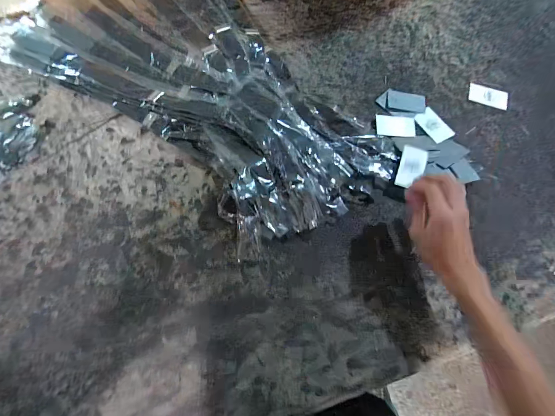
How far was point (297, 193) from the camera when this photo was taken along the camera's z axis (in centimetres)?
44.7

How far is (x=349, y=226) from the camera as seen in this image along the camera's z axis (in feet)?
1.499

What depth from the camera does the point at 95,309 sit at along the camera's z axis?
417mm

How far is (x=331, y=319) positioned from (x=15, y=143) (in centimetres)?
60.0

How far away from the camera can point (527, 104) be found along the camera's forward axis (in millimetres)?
528

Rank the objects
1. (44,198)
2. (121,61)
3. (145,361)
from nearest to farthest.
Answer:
(145,361) < (44,198) < (121,61)

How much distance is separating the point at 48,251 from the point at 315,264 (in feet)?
1.364

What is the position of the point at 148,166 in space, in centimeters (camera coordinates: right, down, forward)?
(-22.2, -7.1, 48.9)

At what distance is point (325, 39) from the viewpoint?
1.884ft

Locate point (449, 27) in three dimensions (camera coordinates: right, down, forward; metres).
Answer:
(0.353, -0.369, 0.582)

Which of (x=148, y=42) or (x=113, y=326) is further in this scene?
(x=148, y=42)

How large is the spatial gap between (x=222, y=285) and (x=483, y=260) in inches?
16.88

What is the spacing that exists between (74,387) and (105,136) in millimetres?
389

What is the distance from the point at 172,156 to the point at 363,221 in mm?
343

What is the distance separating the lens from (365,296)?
43.5 cm

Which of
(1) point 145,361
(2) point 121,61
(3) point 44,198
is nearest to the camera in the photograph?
(1) point 145,361

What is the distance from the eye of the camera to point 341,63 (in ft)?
1.817

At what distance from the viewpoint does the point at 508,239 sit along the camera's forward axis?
44.4 centimetres

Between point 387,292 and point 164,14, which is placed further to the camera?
point 164,14

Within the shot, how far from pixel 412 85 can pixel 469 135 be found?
0.137m

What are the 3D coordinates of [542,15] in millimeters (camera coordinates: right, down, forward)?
(552, -403, 593)

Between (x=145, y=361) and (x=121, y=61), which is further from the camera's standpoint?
(x=121, y=61)

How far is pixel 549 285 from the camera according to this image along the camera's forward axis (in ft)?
1.435
